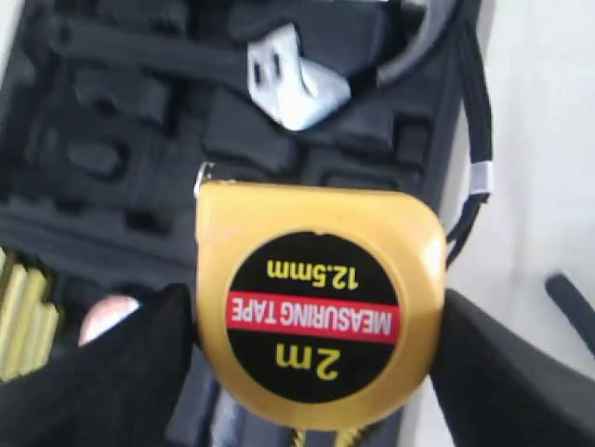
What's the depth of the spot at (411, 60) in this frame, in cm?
That's 21.8 cm.
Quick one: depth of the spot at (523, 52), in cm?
About 23.3 cm.
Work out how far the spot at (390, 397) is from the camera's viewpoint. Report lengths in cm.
Approximately 10.7 cm.
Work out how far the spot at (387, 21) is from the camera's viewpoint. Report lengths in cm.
22.6 cm from the camera.
